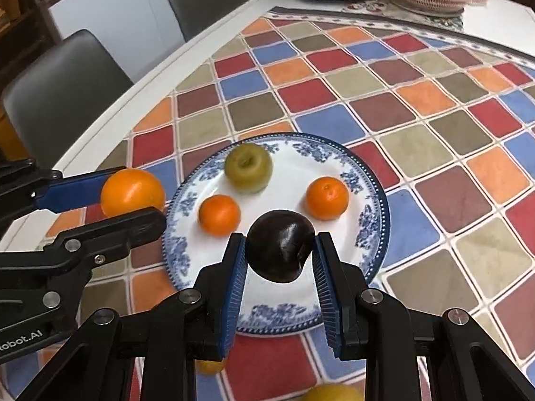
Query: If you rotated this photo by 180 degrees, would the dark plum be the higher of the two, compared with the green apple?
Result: yes
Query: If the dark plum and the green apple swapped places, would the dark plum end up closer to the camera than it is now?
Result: no
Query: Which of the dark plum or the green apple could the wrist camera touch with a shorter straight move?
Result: the dark plum
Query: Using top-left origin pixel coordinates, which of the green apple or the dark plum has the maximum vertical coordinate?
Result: the dark plum
